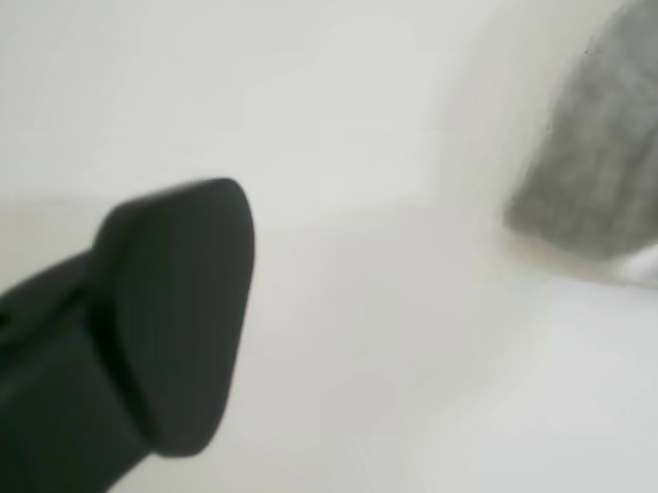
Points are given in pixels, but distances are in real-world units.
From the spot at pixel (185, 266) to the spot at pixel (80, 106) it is 7.8cm.
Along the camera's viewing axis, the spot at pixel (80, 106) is 15.6cm out.
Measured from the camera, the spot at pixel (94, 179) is 15.4cm away.
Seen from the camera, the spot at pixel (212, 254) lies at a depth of 10.0cm.
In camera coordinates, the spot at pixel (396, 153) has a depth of 13.9cm.
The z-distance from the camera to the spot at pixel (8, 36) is 16.1cm.
